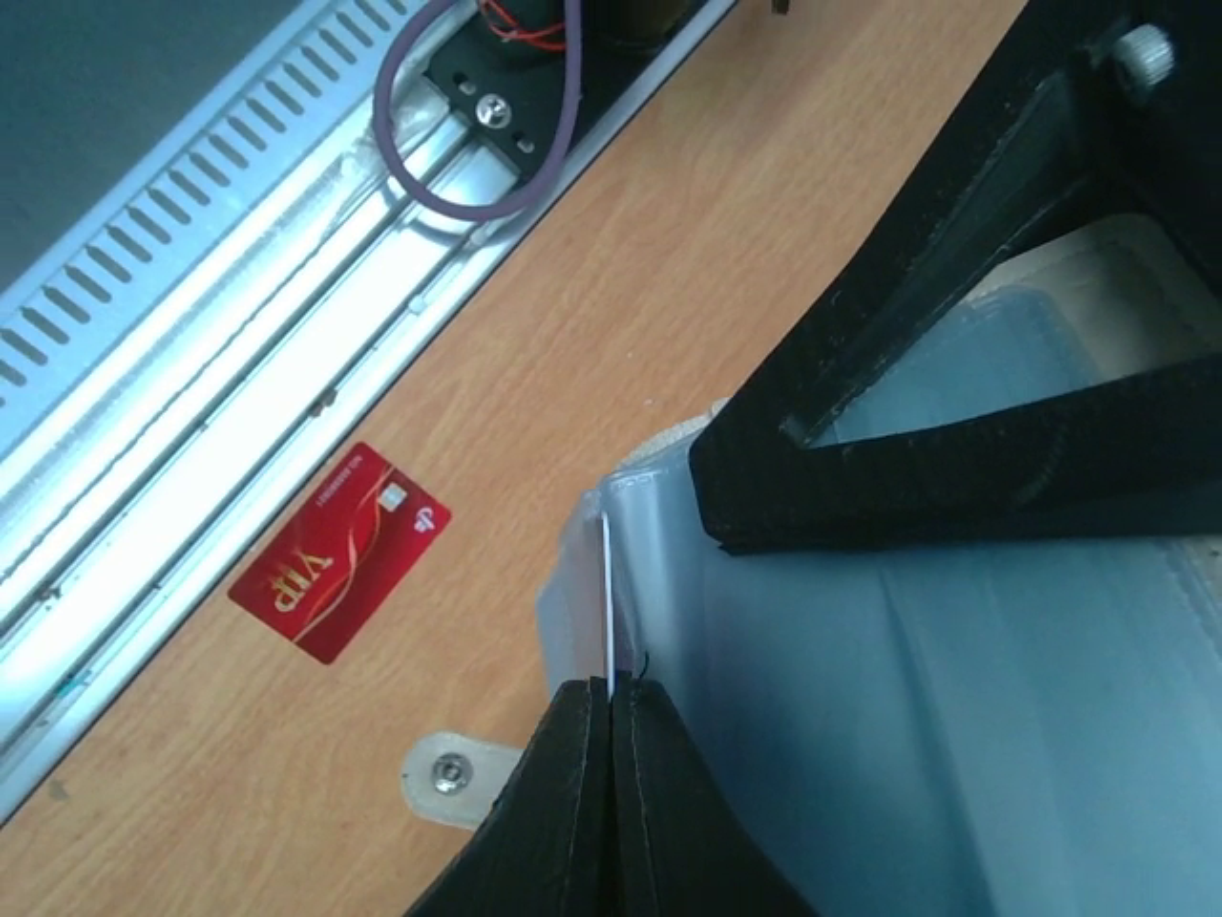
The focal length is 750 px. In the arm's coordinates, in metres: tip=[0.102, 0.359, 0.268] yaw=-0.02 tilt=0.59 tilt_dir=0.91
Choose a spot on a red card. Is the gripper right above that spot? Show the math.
Red card: at (363, 530)
Going straight down, the gripper lands at: (397, 537)
Error right in the picture ≈ -0.014 m
Error up in the picture ≈ 0.004 m
Picture right, in the arm's axes = (cos(yaw), sin(yaw)) = (cos(-0.02), sin(-0.02)) = (1.000, -0.020)
Picture up, in the arm's axes = (-sin(yaw), cos(yaw)) = (0.020, 1.000)
Move = error right × picture right + error up × picture up = -0.014 × (1.000, -0.020) + 0.004 × (0.020, 1.000) = (-0.014, 0.004) m
New position = tip + move = (0.102, 0.359) + (-0.014, 0.004) = (0.088, 0.363) m
Length of the move = √((-0.014)² + 0.004²) = 0.015 m
Lined up (within 0.02 m)? 0.015 < 0.02, so yes
